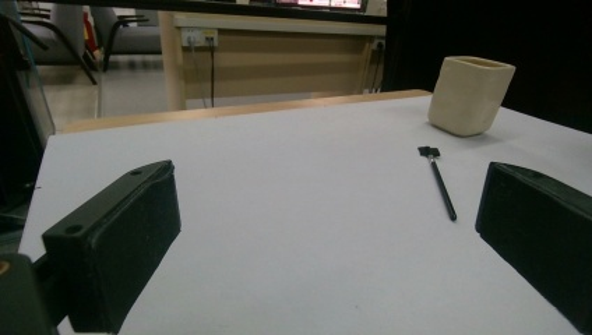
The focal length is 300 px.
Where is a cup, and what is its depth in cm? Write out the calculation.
Position in the image: (475, 78)
Opposite edges: (435, 85), (501, 105)
Span in the image = √((501 − 435)² + (105 − 85)²) = 69 px
Physical span ≈ 10.2 cm
Depth = focal length × physical span ÷ span in the image = 300 × 10.2 ÷ 69 = 44.3 cm
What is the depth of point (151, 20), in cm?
338.4
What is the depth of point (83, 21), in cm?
291.8
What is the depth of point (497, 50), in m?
0.96
